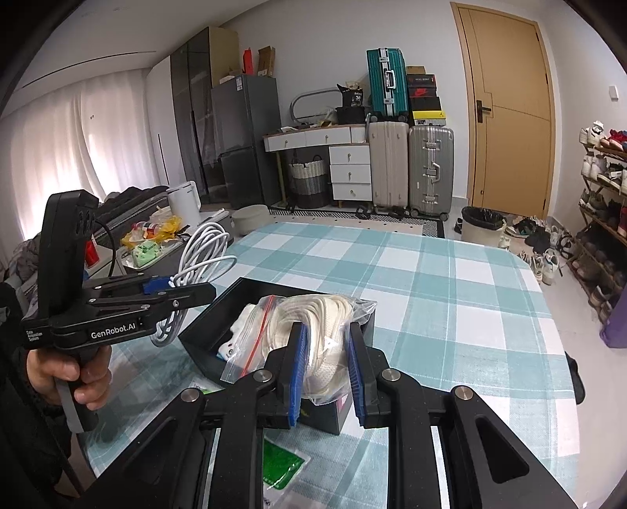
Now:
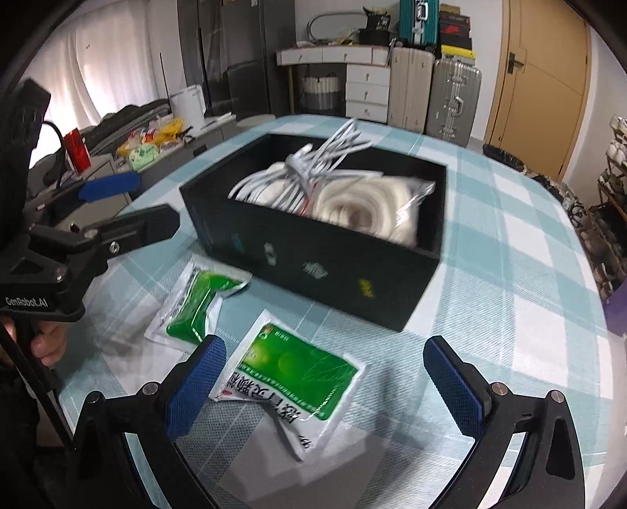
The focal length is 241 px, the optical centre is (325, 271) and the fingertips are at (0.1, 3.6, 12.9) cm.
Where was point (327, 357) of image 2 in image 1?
[283, 452]
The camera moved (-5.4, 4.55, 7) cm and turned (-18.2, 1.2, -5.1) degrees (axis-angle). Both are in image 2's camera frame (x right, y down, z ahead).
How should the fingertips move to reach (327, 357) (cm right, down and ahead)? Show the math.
Same point in image 1: (283, 452)
Lens distortion: too large to triangulate
Estimated depth ≈ 13.6 cm
Right of the camera = (x - centre x) · depth / focal length = (327 - 325) · 13.6 / 241 = 0.1 cm
Down from the camera = (y - centre y) · depth / focal length = (357 - 271) · 13.6 / 241 = 4.9 cm
From the fingertips = (right, down, depth) - fingertips = (0.1, 4.9, 13.6) - (0.1, 3.6, 12.9) = (0.0, 1.3, 0.7) cm
Between the fingers? maybe
